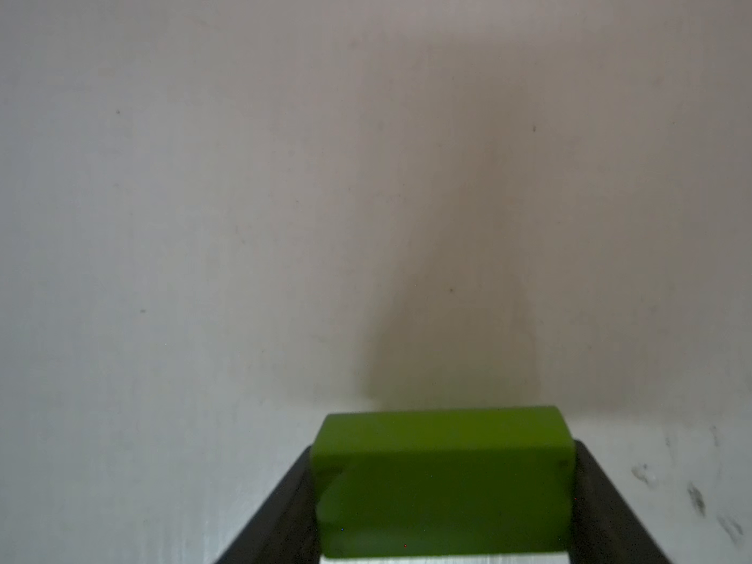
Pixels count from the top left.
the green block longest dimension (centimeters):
5.7
